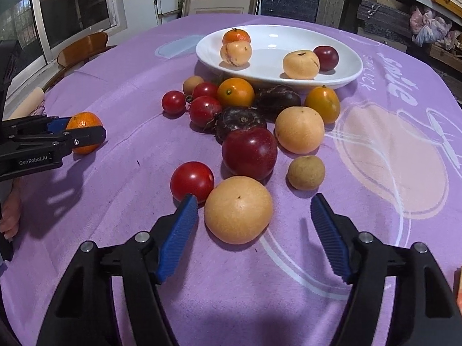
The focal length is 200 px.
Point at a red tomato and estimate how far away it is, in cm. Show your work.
Location: (193, 178)
Edges: (170, 179), (214, 184)
Apparent span = √((214 − 170)² + (184 − 179)²) = 44 px
True span ≈ 3.0 cm
Distance from the camera = focal length × true span / apparent span = 200 × 3.0 / 44 = 13.6 cm
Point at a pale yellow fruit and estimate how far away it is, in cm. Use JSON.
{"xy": [299, 64], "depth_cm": 22.7}
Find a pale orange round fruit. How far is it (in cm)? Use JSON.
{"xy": [84, 120], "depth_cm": 15.7}
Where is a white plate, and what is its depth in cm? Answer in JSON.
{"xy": [272, 42], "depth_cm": 36.3}
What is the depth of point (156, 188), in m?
0.150
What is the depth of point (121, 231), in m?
0.121
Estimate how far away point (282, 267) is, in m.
0.113
